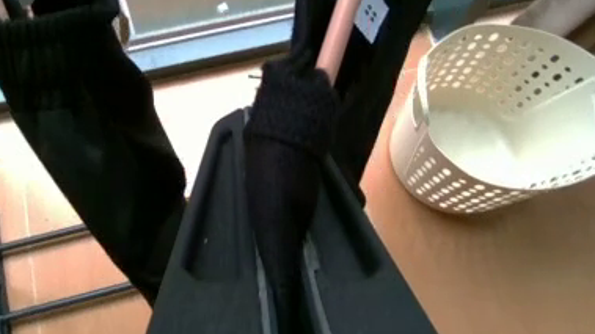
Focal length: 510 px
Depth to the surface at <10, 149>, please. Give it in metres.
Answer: Roughly 1.26 metres from the viewpoint.
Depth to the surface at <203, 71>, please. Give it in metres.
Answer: Roughly 1.39 metres from the viewpoint.
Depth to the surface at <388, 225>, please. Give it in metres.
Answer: Roughly 1.29 metres from the viewpoint.
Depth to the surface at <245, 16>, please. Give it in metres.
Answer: Roughly 1.39 metres from the viewpoint.
